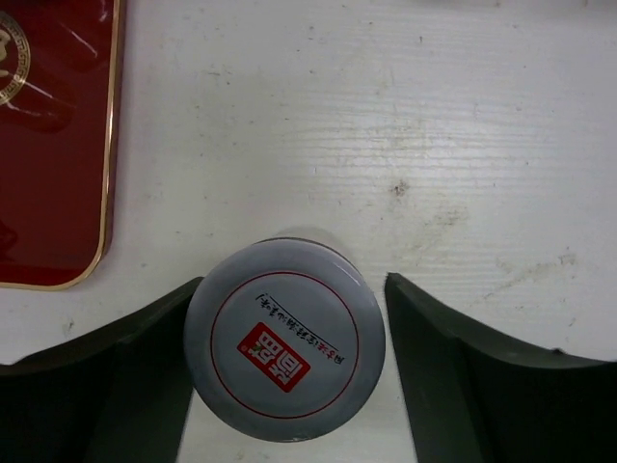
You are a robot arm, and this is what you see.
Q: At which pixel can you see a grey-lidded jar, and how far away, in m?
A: (284, 352), 0.107 meters
